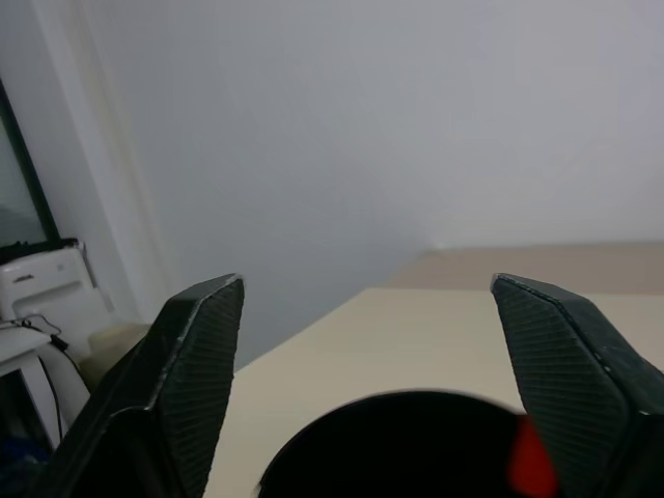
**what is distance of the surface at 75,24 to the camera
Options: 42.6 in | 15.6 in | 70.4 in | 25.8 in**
42.6 in

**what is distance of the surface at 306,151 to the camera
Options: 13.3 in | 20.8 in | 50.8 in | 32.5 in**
32.5 in

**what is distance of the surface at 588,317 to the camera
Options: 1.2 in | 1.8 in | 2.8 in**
2.8 in

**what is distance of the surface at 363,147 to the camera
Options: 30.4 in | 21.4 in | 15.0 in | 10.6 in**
30.4 in

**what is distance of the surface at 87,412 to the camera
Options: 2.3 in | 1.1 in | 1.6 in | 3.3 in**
2.3 in

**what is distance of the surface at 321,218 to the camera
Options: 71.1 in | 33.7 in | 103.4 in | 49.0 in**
33.7 in

